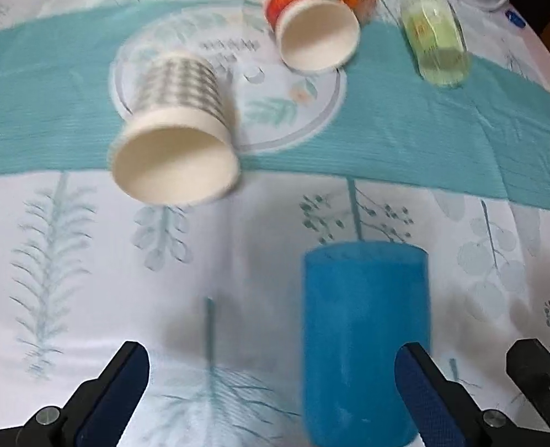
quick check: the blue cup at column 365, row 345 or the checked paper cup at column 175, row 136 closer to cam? The blue cup.
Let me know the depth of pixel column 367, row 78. 29 centimeters.
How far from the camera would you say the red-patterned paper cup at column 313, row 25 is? 24 centimeters.
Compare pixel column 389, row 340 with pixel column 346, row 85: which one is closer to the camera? Pixel column 389, row 340.
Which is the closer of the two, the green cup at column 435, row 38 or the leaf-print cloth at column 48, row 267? The leaf-print cloth.
